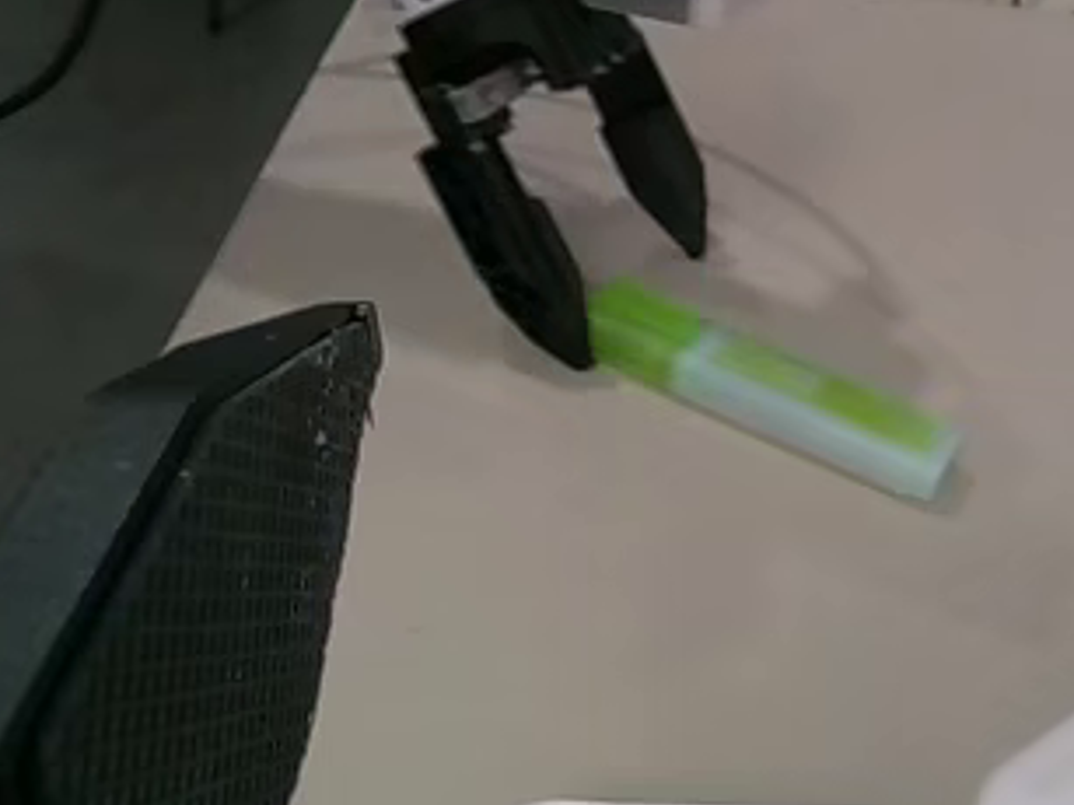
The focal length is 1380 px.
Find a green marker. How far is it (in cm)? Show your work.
Position in the image: (781, 400)
Edge pixels: (589, 311), (947, 469)
Span in the image = sqrt((947 - 589)**2 + (469 - 311)**2) = 391 px
True span ~ 10.9 cm
Distance = focal length * true span / span in the image = 1380 * 10.9 / 391 = 38.5 cm
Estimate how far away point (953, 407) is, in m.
0.402
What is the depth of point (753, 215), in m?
0.474
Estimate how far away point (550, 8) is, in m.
0.355
